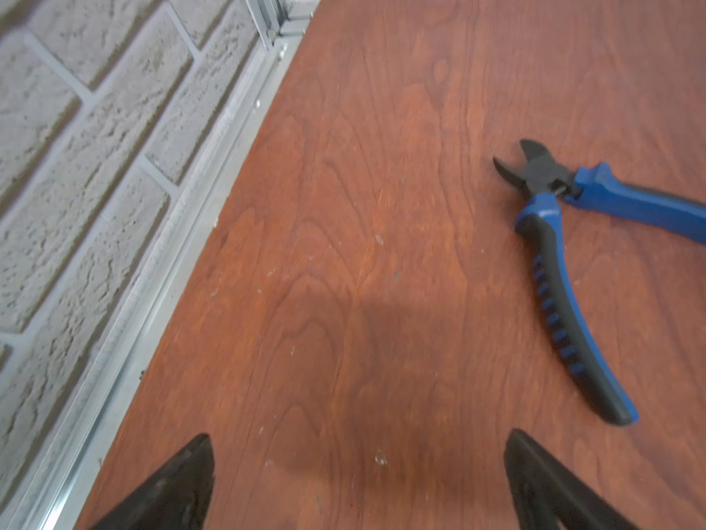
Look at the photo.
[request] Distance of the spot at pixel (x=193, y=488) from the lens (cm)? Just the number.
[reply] 8.1
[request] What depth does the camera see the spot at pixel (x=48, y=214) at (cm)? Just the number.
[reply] 19.4
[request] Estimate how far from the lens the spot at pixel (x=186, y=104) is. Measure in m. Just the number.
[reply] 0.268
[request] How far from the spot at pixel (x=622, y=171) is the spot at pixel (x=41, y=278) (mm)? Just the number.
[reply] 372
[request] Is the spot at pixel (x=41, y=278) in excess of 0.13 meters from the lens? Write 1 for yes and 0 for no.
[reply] 1
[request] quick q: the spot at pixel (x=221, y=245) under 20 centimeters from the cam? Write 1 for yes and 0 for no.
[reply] 0
